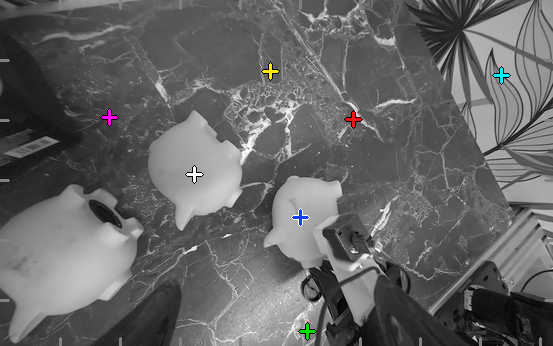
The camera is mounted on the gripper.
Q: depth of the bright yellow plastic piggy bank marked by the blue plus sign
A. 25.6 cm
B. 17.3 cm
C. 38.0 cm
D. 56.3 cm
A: A
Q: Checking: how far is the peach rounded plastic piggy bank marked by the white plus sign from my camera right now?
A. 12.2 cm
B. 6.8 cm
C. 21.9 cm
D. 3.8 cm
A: C
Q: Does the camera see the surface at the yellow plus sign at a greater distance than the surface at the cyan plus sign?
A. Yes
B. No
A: B
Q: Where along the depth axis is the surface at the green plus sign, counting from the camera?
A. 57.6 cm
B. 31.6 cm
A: B
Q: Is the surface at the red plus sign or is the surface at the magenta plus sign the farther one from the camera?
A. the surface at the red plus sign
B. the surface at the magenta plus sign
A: A
